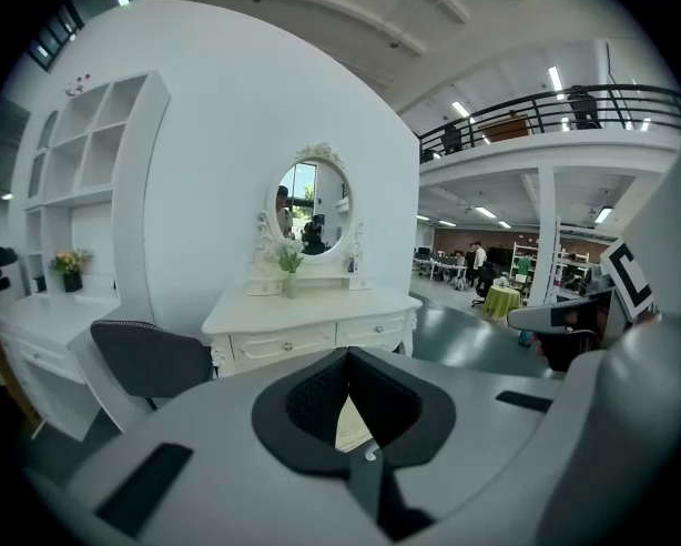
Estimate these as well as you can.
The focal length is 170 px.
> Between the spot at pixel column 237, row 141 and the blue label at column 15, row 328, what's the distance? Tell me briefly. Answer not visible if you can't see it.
not visible
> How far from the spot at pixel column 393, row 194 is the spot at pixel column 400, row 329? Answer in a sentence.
The spot at pixel column 393, row 194 lies at a distance from the spot at pixel column 400, row 329 of about 91.4 centimeters.
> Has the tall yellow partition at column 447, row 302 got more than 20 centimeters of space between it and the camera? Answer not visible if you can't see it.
not visible
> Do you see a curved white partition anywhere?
Yes
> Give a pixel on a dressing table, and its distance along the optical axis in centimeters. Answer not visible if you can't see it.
column 312, row 321, 59.3 centimeters
